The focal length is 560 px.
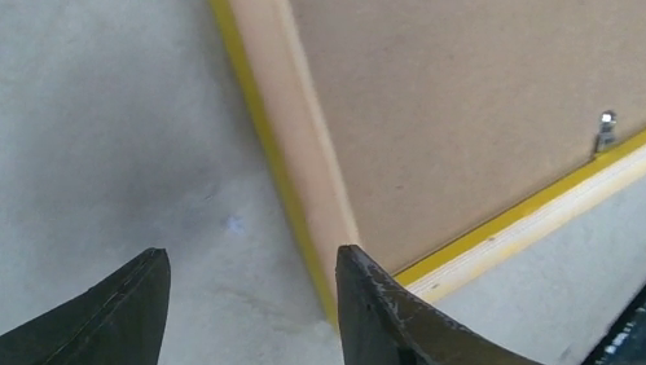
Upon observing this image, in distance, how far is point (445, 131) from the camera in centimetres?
19.1

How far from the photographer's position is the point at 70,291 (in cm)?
16.2

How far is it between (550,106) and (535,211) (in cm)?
4.0

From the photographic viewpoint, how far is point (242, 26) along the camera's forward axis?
0.142 meters

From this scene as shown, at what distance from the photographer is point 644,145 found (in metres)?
0.231

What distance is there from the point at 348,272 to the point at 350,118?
63mm

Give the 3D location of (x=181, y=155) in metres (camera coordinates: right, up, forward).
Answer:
(-0.041, 0.008, 0.160)

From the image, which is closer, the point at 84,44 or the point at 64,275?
the point at 84,44

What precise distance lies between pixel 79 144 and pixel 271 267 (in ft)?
0.252

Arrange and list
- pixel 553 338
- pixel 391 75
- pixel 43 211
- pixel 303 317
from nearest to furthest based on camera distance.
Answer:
pixel 43 211 → pixel 391 75 → pixel 303 317 → pixel 553 338

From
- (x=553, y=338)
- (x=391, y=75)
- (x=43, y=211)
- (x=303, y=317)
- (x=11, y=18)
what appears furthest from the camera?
(x=553, y=338)

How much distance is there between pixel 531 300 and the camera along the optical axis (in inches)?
10.50

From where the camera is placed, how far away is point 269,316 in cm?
20.0

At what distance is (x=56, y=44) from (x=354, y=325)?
0.098 m

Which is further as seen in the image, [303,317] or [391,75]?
[303,317]

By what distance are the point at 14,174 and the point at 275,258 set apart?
0.086m

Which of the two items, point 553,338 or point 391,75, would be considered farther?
point 553,338

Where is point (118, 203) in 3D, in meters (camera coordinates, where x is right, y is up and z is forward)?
(-0.059, -0.006, 0.158)

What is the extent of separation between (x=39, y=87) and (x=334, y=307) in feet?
0.394

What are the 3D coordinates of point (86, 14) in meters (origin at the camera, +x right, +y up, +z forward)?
(-0.059, 0.042, 0.134)

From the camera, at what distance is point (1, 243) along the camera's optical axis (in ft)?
0.482

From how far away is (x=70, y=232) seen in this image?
6.07 inches

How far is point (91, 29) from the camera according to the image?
5.34 inches
